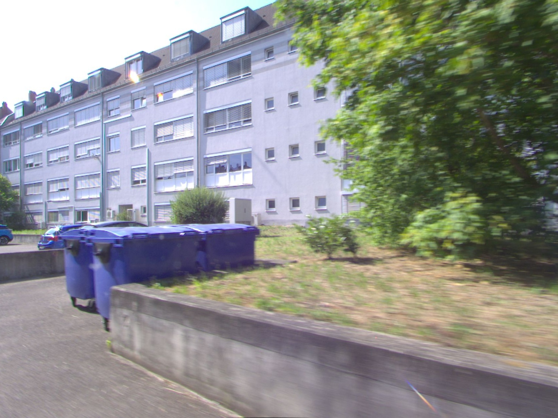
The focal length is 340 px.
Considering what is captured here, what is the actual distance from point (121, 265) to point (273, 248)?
4988 mm

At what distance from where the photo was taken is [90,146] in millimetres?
31635

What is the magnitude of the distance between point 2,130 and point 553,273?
53493mm

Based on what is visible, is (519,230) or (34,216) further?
(34,216)

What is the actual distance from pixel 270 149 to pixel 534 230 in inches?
717

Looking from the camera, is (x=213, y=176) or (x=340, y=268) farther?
(x=213, y=176)

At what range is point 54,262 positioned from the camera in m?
9.43

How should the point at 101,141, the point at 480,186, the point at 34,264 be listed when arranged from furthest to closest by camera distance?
the point at 101,141
the point at 34,264
the point at 480,186

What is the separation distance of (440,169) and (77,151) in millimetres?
35341

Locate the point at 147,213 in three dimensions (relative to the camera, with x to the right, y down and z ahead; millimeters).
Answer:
(-10586, 303, 27233)

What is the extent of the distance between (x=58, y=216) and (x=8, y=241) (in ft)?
43.2

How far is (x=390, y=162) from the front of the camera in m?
6.41

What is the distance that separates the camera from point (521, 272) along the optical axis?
14.8 feet

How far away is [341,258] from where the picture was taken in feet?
20.1

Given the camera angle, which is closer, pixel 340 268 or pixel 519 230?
pixel 519 230

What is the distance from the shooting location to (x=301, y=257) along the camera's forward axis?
22.6 feet

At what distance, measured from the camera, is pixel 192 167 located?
24924mm

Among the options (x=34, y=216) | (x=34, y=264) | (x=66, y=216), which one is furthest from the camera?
(x=34, y=216)

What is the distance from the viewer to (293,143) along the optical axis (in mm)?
20644

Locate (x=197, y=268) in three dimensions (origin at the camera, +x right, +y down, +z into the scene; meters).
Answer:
(-1.17, 0.82, 4.82)

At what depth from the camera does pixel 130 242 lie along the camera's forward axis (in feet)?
13.2

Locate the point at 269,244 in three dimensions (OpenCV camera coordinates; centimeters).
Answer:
(-30, 105, 1038)

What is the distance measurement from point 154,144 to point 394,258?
24.7 m
